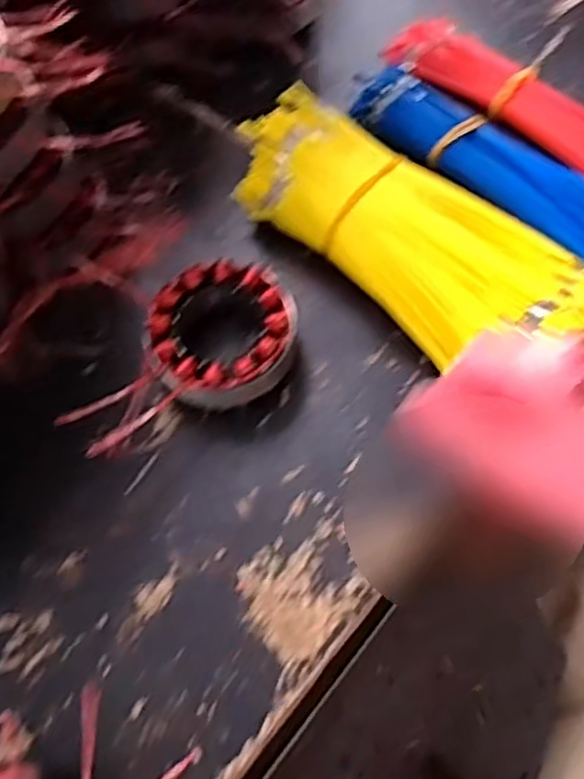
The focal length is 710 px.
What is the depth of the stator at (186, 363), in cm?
43.2
